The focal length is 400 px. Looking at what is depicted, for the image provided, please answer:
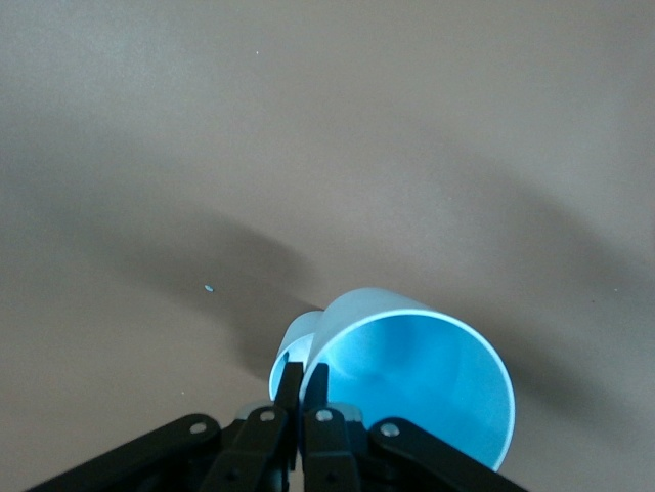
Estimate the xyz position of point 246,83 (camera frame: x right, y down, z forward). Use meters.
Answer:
(-0.066, -0.131, 0.310)

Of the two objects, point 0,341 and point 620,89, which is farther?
point 620,89

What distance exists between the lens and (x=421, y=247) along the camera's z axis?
1.122 feet

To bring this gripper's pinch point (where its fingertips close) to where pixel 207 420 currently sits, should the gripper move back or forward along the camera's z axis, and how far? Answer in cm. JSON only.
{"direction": "back", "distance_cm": 5.0}

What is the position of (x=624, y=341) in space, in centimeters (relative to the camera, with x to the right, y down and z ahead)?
(28.1, 8.7, 37.6)

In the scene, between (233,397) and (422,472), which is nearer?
(422,472)

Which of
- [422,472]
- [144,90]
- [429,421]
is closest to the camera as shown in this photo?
[422,472]

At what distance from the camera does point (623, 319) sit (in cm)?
37.2

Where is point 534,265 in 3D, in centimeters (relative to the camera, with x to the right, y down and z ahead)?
(18.4, 1.4, 35.5)

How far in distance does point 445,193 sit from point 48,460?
0.408 metres

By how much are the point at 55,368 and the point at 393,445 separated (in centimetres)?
33.3

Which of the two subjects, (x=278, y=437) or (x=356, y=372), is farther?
(x=356, y=372)

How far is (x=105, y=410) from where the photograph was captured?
1.099 ft

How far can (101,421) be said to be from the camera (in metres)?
0.336

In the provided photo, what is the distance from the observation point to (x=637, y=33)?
13.15 inches

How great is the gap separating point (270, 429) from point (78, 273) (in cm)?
27.9

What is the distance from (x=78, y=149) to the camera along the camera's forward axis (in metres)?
0.304

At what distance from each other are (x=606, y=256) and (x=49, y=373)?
1.629 feet

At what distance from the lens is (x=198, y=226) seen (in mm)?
321

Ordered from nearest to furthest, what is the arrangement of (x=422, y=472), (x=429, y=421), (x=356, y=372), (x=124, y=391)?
(x=422, y=472), (x=429, y=421), (x=356, y=372), (x=124, y=391)

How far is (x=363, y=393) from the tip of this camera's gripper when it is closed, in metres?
0.056

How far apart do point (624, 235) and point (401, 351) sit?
277 millimetres

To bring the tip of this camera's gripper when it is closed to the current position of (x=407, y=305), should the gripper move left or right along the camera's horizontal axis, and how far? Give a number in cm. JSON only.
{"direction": "right", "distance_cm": 4.0}

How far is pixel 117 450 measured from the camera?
0.101 metres

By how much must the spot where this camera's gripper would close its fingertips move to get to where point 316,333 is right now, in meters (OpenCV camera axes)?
(0.004, -0.025, 0.013)

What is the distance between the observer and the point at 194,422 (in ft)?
0.364

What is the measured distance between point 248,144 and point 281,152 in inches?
1.08
